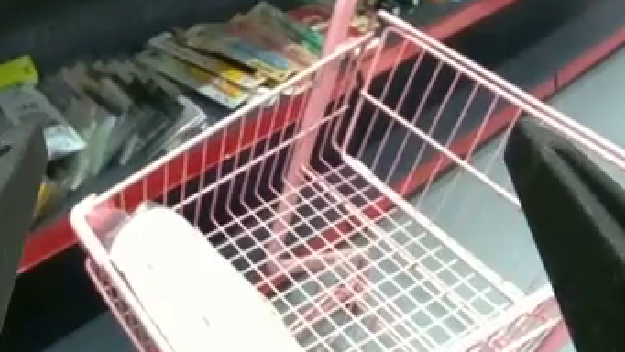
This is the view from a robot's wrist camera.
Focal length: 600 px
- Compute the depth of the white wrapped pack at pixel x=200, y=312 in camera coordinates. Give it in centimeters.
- 50.6 cm
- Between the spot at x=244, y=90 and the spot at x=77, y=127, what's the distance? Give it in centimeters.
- 29.3 cm
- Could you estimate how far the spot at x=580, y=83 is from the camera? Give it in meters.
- 1.802 m
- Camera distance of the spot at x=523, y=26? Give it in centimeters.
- 175.0 cm
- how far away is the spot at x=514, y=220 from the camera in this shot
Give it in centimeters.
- 155.3 cm
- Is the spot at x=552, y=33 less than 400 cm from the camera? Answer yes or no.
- yes
